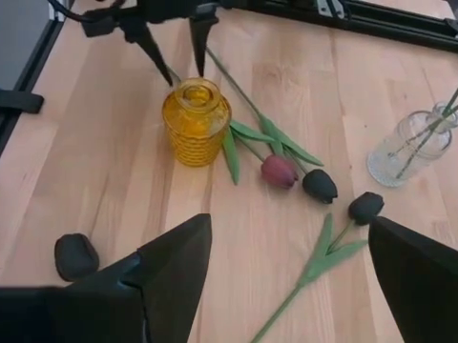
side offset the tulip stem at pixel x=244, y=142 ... 0.036 metres left.
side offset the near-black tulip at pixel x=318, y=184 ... 0.053 metres right.
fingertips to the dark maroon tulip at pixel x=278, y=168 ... 0.259 metres.
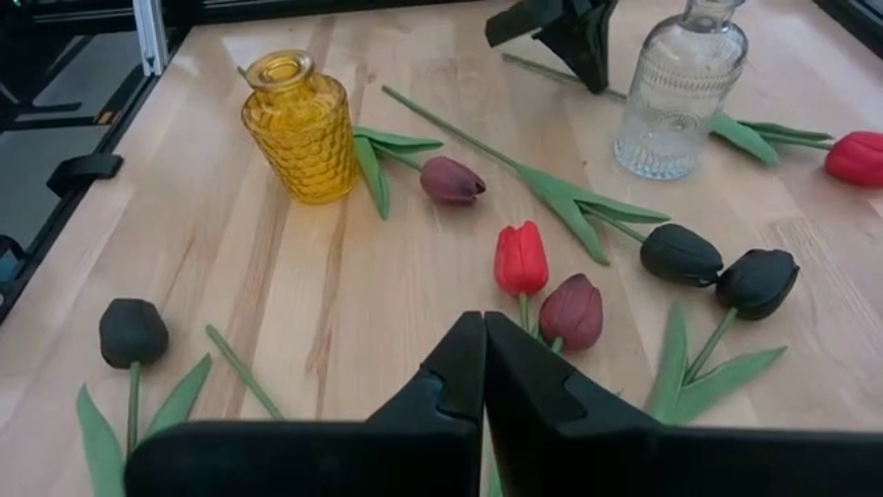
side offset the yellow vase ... 0.108 metres left.
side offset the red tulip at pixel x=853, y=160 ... 0.276 metres right.
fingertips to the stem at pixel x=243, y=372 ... 0.209 metres.
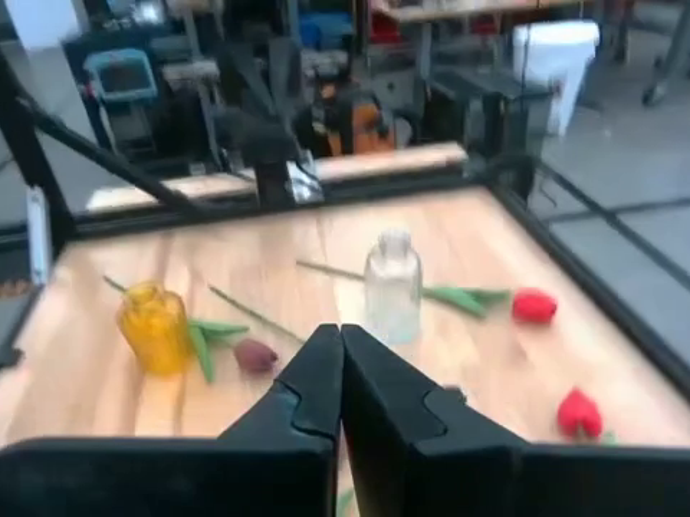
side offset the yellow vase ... 0.167 metres left.
